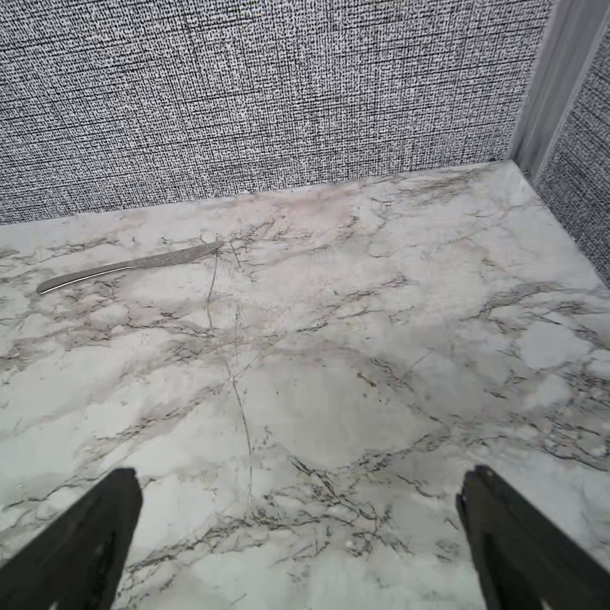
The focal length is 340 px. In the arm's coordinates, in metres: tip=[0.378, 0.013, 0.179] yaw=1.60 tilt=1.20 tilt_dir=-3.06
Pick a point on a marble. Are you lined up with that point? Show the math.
Marble: pixel (398, 335)
Spot straight below the gripper: (332, 568)
Error right in the picture ≈ 0.071 m
Error up in the picture ≈ 0.163 m
Picture right, in the arm's axes = (cos(yaw), sin(yaw)) = (cos(1.60), sin(1.60)) = (-0.029, 1.000)
Picture up, in the arm's axes = (-sin(yaw), cos(yaw)) = (-1.000, -0.029)
Move = error right × picture right + error up × picture up = 0.071 × (-0.029, 1.000) + 0.163 × (-1.000, -0.029) = (-0.165, 0.066) m
Goal = tip + move = (0.378, 0.013) + (-0.165, 0.066) = (0.213, 0.079) m
Distance to move = √((-0.165)² + 0.066²) = 0.178 m
Lined up (within 0.02 m)? 0.178 ≥ 0.02, so no
